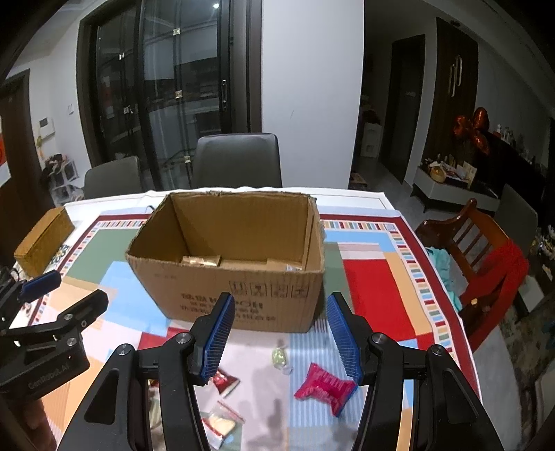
Depth comparison between the spot at <198, 76> and the spot at <134, 207>: which is farther?
=> The spot at <198, 76>.
At what distance from the camera does the spot at <327, 169> appear, in m?
=> 1.37 m.
Is the spot at <331, 109> out past 0.52 m from the camera? Reply YES or NO.
=> YES.
Can you tell how far the spot at <457, 201> is from the camera, in m?
=> 1.76 m.
quick check: the spot at <403, 163> or the spot at <324, 141> closer to cam?
=> The spot at <324, 141>.
